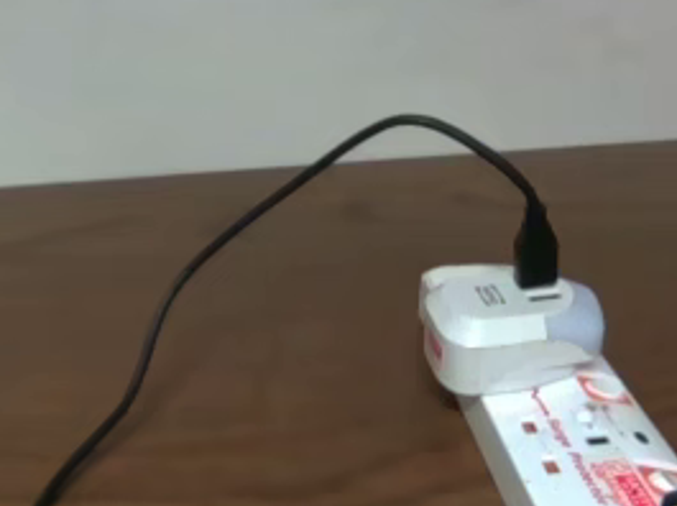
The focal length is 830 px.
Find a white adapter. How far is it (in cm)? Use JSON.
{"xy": [583, 463], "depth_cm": 30.2}
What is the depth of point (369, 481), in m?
0.338
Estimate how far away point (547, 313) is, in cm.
32.7
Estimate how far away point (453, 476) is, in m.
0.336
